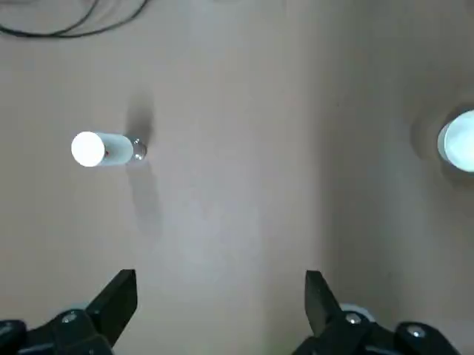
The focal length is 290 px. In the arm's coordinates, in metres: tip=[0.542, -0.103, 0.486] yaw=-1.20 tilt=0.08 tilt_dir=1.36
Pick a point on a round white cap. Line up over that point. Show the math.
Round white cap: at (87, 148)
Going straight down, the gripper lands at: (253, 186)
Offset right in the picture ≈ -0.273 m
Offset up in the picture ≈ 0.081 m
Picture right, in the arm's axes = (cos(yaw), sin(yaw)) = (cos(-1.20), sin(-1.20)) = (0.362, -0.932)
Picture up, in the arm's axes = (-sin(yaw), cos(yaw)) = (0.932, 0.362)
Move = offset right × picture right + offset up × picture up = -0.273 × (0.362, -0.932) + 0.081 × (0.932, 0.362) = (-0.023, 0.284) m
Goal = tip + move = (0.542, -0.103) + (-0.023, 0.284) = (0.519, 0.181) m
Distance to move = √((-0.023)² + 0.284²) = 0.285 m
Lined up before moving (within 0.02 m)? 0.285 ≥ 0.02, so no
